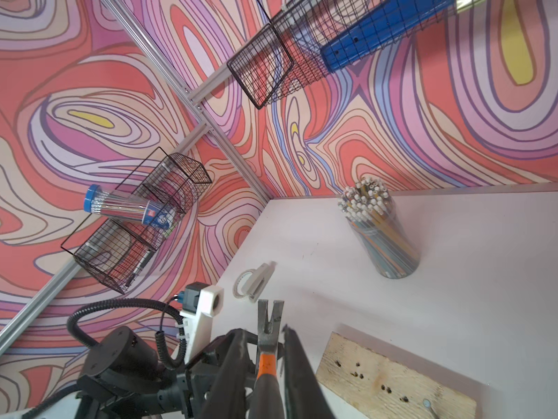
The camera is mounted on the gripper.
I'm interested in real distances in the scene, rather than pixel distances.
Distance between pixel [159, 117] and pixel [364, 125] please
My estimate is 59.5 centimeters.

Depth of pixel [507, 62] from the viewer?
Close to 37.4 centimeters.

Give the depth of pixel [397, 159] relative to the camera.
It's about 58.3 centimeters away.

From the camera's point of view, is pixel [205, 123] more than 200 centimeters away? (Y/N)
N

